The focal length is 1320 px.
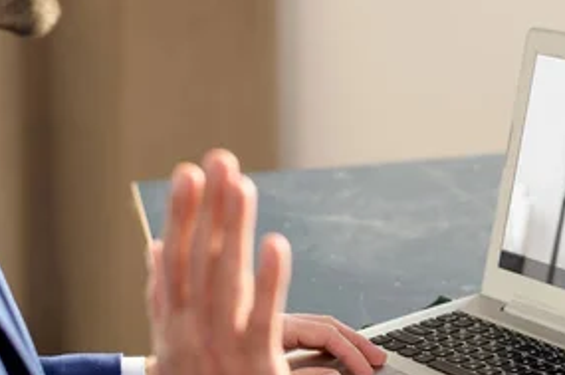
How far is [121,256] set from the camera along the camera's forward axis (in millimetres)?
2336

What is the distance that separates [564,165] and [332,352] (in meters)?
0.27

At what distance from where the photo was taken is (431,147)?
7.69 ft

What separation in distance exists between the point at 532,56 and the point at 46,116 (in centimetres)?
126

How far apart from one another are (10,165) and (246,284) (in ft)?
5.25

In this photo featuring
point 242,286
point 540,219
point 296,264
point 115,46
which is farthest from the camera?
point 115,46

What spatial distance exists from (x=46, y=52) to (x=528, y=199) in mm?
1249

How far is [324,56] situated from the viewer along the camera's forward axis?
91.9 inches

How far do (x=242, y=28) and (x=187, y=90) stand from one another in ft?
0.47

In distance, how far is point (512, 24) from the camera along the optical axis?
89.3 inches

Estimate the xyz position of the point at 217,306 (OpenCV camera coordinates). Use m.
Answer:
(-0.04, 0.07, 0.74)

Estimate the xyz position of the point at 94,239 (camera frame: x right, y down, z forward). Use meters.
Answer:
(-0.33, 0.09, 2.33)

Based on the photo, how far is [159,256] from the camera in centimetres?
76

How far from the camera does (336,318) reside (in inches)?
48.0

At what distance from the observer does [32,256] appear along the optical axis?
235cm

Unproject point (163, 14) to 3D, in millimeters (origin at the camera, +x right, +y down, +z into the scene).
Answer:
(-201, -292, 2232)

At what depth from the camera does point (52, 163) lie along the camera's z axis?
2314 mm

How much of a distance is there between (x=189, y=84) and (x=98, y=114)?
0.16 metres

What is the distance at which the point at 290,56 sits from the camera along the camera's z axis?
2341 mm

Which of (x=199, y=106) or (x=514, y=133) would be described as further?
(x=199, y=106)

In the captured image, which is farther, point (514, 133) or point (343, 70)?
point (343, 70)

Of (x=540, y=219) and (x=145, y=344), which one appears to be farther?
(x=145, y=344)

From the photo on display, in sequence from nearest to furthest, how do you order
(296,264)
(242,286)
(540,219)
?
(242,286) → (540,219) → (296,264)
